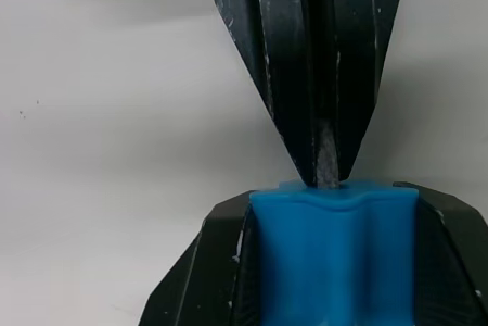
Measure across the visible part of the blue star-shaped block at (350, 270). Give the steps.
Real size: about 2.9 cm
Opposite edges: (262, 274), (414, 268)
Size in pixels = sqrt((414 - 262)^2 + (274 - 268)^2) = 152 px
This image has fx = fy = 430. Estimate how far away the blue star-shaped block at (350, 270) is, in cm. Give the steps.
Distance = focal length * real size / size in pixels = 430 * 2.9 / 152 = 8.2 cm
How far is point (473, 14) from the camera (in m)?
0.102
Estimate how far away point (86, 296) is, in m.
0.105
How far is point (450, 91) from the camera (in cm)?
10.2
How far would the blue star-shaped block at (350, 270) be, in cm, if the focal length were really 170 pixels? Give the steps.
Distance = focal length * real size / size in pixels = 170 * 2.9 / 152 = 3.2 cm
